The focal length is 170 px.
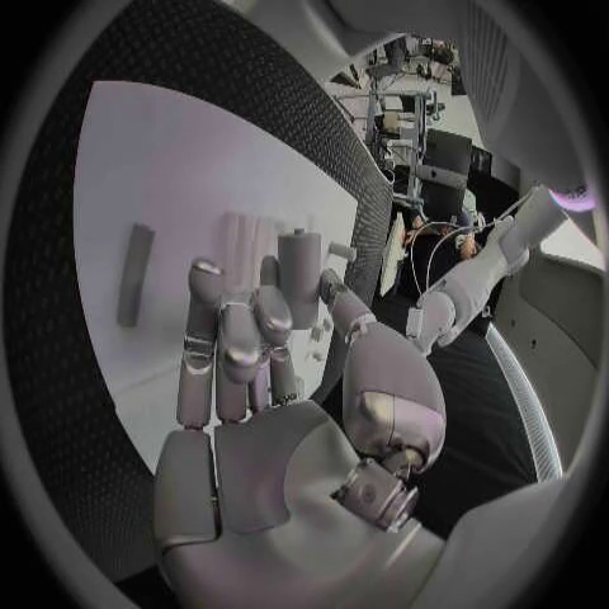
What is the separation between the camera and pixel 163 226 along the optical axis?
0.289ft

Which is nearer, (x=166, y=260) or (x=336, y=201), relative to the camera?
(x=166, y=260)

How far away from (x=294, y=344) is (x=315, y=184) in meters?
0.19

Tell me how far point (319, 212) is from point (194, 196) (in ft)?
0.53

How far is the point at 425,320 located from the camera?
0.30 m

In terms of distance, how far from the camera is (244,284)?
158 millimetres

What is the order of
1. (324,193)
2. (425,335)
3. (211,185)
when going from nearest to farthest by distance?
(211,185) → (324,193) → (425,335)

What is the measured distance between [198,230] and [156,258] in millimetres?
35

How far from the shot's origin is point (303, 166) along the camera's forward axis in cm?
17.4

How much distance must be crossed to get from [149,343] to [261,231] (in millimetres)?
127

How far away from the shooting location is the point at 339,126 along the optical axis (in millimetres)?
205

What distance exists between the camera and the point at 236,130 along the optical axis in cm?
10.4

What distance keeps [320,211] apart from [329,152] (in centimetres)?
7.4

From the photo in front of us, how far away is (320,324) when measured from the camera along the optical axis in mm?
305

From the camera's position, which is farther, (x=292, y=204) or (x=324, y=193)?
(x=324, y=193)

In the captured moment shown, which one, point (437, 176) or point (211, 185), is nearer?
point (211, 185)

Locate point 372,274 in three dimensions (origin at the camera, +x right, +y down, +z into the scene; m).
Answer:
(0.262, -0.084, 0.581)

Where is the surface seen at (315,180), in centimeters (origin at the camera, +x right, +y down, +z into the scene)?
(1.9, -12.7, 19.7)

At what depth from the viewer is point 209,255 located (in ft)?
0.41

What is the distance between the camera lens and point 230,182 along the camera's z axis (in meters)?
0.12

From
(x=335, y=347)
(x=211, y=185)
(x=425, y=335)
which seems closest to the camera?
(x=211, y=185)

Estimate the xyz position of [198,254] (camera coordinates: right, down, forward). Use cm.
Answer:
(-7.9, -3.1, 11.6)

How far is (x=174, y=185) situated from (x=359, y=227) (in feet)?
1.20
